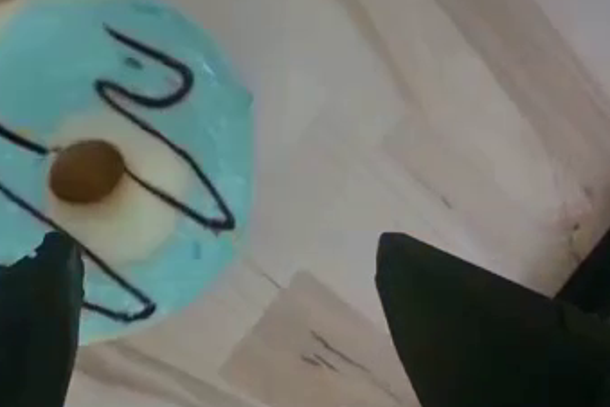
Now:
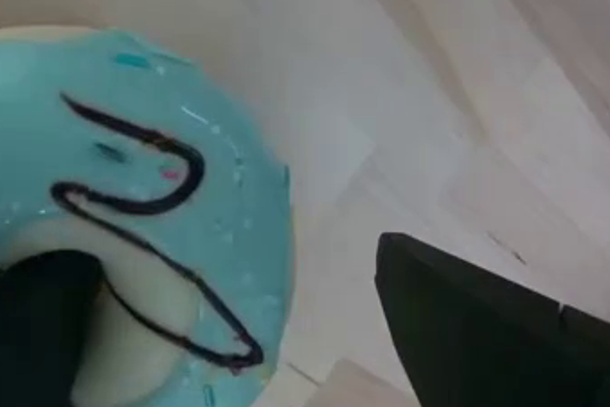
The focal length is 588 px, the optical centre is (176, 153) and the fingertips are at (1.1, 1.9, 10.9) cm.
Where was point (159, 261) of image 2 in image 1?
[162, 142]
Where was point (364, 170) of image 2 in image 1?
[317, 120]
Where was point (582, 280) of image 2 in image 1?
[501, 227]
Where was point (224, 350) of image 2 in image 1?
[207, 215]
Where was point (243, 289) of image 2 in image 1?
[220, 169]
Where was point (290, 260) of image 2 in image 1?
[251, 152]
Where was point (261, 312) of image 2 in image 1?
[233, 188]
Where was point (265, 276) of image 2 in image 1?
[235, 162]
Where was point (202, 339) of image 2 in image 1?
[192, 205]
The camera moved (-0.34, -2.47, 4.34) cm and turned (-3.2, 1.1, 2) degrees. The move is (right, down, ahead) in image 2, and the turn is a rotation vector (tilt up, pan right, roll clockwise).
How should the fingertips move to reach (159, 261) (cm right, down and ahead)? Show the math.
Match in image 1: (162, 142)
Lens distortion: small
Without the rotation = (162, 142) rotated by (3.2, -1.1, -2) degrees = (150, 110)
Parallax in y = 110 - 261 = -151 px
Pixels from centre = 110 - 153 = -43 px
Depth = (focal length × move down - pixels from centre × move ahead) / parallax = (588 × (-2.47) - (-43) × 4.34) / (-151) = (-1452.36 - (-186.62)) / (-151) = -1265.74 / (-151) = 8.4 cm
Right of the camera = (x - centre x) × depth / focal length = (159 - 176) × 8.4 / 588 = -0.2 cm
Down from the camera = (y - centre y) × depth / focal length = (261 - 153) × 8.4 / 588 = 1.5 cm
Offset = (right, down, depth) - fingertips = (-0.2, 1.5, 8.4) - (1.1, 1.9, 10.9) = (-1.3, -0.4, -2.5) cm
Is that point where the fingertips would close? maybe
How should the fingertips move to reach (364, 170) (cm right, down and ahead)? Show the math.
Match in image 1: (317, 120)
Lens distortion: small
Without the rotation = (317, 120) rotated by (3.2, -1.1, -2) degrees = (304, 82)
Parallax in y = 82 - 170 = -88 px
Pixels from centre = 82 - 153 = -71 px
Depth = (focal length × move down - pixels from centre × move ahead) / parallax = (588 × (-2.47) - (-71) × 4.34) / (-88) = (-1452.36 - (-308.14)) / (-88) = -1144.22 / (-88) = 13.0 cm
Right of the camera = (x - centre x) × depth / focal length = (364 - 176) × 13.0 / 588 = 4.2 cm
Down from the camera = (y - centre y) × depth / focal length = (170 - 153) × 13.0 / 588 = 0.4 cm
Offset = (right, down, depth) - fingertips = (4.2, 0.4, 13.0) - (1.1, 1.9, 10.9) = (3.1, -1.5, 2.1) cm
Is that point where the fingertips would close? no
